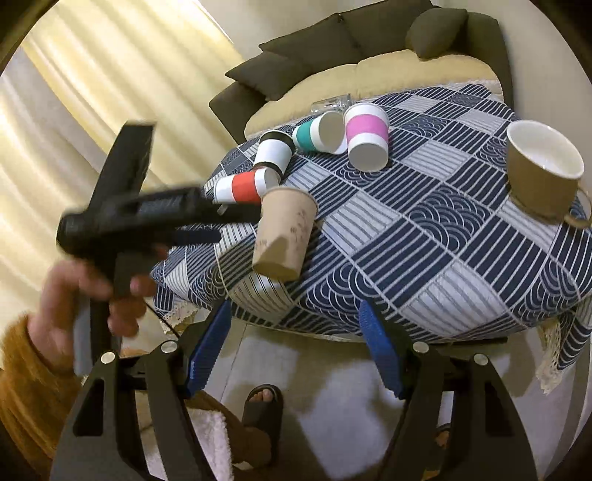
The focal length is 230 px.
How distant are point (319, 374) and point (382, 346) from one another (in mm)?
562

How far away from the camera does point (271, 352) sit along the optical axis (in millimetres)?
661

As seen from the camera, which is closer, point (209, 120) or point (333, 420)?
point (333, 420)

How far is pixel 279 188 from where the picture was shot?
0.805ft

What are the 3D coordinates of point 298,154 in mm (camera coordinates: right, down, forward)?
(11, -182, 428)

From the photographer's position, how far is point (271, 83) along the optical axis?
911mm

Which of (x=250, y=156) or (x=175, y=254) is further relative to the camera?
(x=250, y=156)

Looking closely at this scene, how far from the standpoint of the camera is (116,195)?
4.87 inches

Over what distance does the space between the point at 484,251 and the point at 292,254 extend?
189 millimetres

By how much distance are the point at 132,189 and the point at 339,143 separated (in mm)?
320

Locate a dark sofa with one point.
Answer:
(370, 48)

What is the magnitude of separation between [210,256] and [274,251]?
0.187 m

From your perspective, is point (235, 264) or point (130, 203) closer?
point (130, 203)

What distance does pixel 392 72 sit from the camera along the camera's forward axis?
0.598m

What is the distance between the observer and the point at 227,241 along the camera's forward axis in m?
0.363

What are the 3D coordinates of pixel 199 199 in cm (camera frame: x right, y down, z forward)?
(-5.6, -2.7, 12.6)

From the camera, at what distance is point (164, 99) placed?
0.862m

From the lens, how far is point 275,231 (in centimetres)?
22.7
